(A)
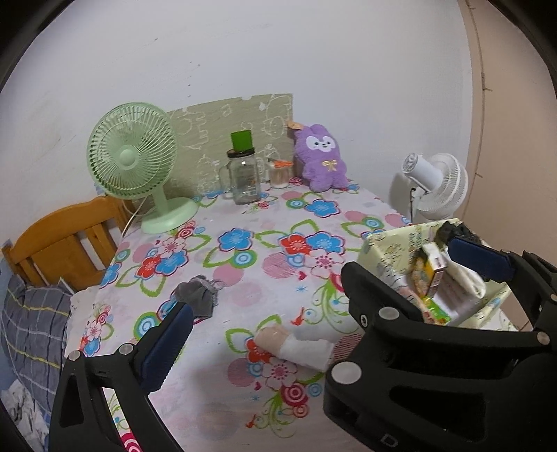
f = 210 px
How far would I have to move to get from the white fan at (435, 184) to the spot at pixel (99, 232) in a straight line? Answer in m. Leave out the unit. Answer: 1.234
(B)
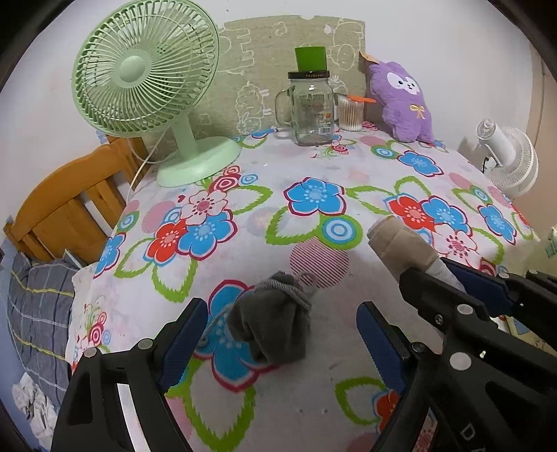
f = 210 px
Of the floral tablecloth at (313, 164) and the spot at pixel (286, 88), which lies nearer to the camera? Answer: floral tablecloth at (313, 164)
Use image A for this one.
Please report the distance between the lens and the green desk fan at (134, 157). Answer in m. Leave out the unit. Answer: 0.322
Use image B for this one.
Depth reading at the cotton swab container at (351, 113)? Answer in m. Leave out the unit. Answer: 0.377
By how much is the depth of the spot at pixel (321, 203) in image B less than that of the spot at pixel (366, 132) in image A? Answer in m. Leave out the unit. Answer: 0.417
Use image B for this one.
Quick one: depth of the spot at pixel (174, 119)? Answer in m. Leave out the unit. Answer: 0.235
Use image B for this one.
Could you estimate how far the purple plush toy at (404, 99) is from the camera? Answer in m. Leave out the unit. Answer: 0.315
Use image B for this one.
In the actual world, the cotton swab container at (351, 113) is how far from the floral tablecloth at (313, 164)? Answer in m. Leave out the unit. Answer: 0.193
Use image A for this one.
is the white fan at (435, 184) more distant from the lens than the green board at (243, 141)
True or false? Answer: True
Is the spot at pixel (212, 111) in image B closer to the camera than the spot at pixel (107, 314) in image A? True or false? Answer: False
